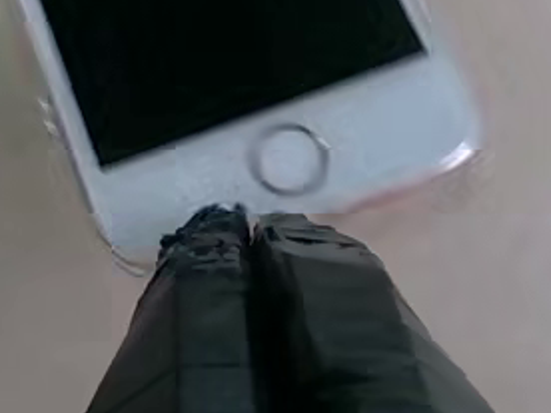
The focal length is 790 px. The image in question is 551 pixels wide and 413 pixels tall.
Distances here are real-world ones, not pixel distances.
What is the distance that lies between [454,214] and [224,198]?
0.126ft

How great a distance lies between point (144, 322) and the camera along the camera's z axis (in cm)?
7.4

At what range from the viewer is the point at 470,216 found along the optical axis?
13.1cm

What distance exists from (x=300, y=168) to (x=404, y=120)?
1.8 centimetres

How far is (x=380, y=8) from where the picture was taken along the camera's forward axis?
0.13m

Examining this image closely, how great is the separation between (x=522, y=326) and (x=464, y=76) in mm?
41

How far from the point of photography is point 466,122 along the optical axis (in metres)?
0.13

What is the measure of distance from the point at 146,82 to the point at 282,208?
28 millimetres

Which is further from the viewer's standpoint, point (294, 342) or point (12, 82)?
point (12, 82)

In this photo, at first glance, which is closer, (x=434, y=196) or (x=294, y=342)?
(x=294, y=342)

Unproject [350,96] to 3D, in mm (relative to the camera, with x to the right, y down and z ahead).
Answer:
(11, -17, 124)

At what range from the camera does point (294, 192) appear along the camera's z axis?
12.0 centimetres

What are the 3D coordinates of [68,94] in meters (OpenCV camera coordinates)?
(-0.032, -0.017, 0.118)

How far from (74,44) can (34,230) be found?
0.03m

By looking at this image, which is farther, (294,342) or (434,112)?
(434,112)

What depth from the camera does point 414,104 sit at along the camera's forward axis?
0.414ft

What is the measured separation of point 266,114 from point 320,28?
0.055 feet

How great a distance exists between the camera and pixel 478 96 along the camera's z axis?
13.6cm

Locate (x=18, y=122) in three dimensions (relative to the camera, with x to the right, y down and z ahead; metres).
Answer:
(-0.041, -0.014, 0.123)

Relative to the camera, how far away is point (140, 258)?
113 millimetres

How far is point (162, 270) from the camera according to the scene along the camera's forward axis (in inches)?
3.21
